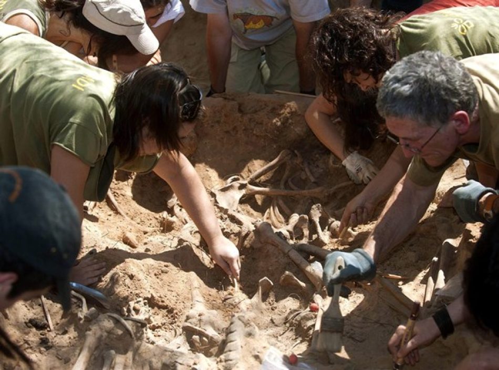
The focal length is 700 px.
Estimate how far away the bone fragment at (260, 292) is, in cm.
388.5
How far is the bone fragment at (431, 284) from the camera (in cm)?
354.7
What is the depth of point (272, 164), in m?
5.00
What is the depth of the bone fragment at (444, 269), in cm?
361.5
